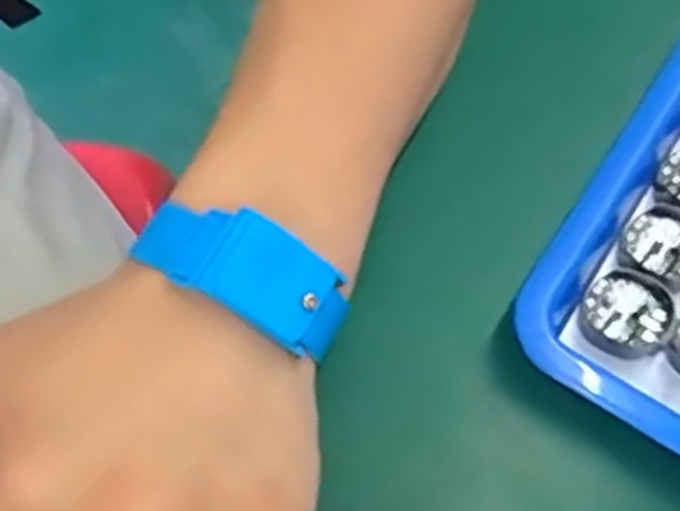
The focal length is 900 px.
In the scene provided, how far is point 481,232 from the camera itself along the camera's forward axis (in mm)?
935

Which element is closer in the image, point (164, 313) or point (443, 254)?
point (164, 313)

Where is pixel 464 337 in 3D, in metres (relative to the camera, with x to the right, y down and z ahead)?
(0.122, 0.081, 0.883)

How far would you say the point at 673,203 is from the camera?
11.69 inches

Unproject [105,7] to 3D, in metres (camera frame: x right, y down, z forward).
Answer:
(-0.327, -0.345, 1.255)

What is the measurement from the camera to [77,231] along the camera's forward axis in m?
0.445

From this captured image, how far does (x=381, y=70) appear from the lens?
28.1cm

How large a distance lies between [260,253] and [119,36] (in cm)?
108.0

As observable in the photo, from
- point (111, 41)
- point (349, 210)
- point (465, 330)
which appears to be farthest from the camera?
point (111, 41)

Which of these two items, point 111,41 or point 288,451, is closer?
point 288,451

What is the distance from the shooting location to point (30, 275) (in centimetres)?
42.5

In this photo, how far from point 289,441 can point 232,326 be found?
3.5cm

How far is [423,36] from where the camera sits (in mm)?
292

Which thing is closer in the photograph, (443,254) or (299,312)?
(299,312)

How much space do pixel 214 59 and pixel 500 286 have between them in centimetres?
53.1

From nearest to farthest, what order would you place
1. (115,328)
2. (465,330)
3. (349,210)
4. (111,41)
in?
(115,328) < (349,210) < (465,330) < (111,41)

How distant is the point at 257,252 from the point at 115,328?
1.69 inches

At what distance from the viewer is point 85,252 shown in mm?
439

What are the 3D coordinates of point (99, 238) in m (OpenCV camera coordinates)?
(-0.122, -0.009, 0.454)

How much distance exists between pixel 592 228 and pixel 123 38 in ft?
3.459

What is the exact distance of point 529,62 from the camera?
909 millimetres

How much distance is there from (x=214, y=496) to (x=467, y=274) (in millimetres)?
725

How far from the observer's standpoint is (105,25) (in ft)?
4.097
